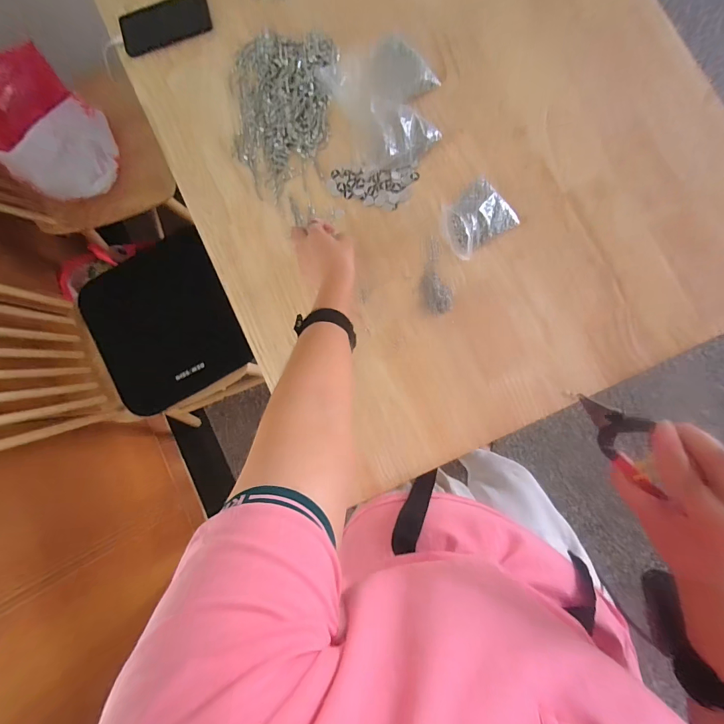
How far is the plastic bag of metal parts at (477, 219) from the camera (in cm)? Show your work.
Edges: (447, 241), (507, 202)
True size ~ 10.5 cm
Size in the image = sqrt((507 - 447)**2 + (241 - 202)**2) = 72 px
Focal length ~ 370 px
Depth = focal length * true size / size in the image = 370 * 10.5 / 72 = 54.0 cm
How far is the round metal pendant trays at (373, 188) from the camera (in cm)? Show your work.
Edges: (328, 181), (417, 180)
True size ~ 13.8 cm
Size in the image = sqrt((417 - 328)**2 + (181 - 180)**2) = 89 px
Depth = focal length * true size / size in the image = 370 * 13.8 / 89 = 57.4 cm
